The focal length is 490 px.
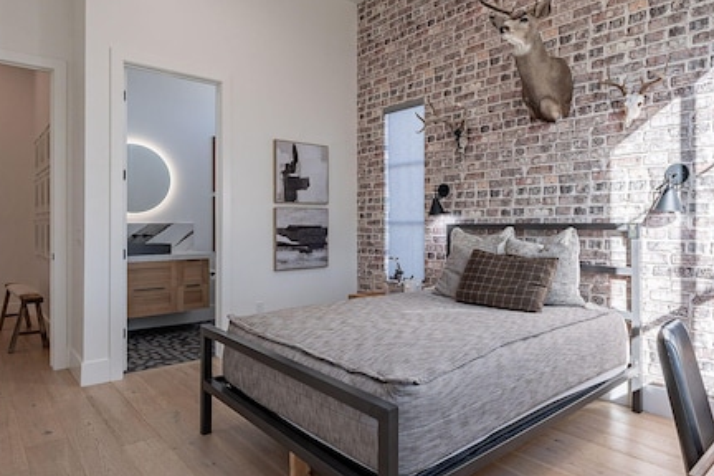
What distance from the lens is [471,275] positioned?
10.6ft

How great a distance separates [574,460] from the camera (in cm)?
242

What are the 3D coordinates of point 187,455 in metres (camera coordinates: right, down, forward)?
(-0.85, 1.10, 2.61)

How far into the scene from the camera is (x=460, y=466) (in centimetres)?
185

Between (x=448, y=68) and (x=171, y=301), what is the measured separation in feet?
12.2

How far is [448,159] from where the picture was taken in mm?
4268

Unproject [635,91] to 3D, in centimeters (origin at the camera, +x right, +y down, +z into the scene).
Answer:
(179, -94, 295)

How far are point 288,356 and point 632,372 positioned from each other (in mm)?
2147

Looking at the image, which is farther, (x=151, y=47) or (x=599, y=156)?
(x=151, y=47)

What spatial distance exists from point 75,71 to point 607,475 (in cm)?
454

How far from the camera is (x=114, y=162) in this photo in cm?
386

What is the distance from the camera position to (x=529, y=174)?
11.9ft

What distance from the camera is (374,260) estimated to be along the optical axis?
16.9 ft

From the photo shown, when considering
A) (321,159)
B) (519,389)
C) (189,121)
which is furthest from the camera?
(189,121)

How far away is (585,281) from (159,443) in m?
2.82

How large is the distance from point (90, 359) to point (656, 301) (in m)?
3.95

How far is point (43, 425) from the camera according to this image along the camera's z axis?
305 cm

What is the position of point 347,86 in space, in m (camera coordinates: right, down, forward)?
(-0.08, -1.66, 5.29)

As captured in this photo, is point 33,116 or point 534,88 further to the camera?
point 33,116

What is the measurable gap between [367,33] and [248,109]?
64.6 inches

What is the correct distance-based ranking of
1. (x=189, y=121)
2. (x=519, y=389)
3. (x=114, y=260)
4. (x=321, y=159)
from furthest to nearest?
(x=189, y=121)
(x=321, y=159)
(x=114, y=260)
(x=519, y=389)

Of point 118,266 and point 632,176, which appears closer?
point 632,176

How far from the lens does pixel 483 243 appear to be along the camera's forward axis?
11.5 feet
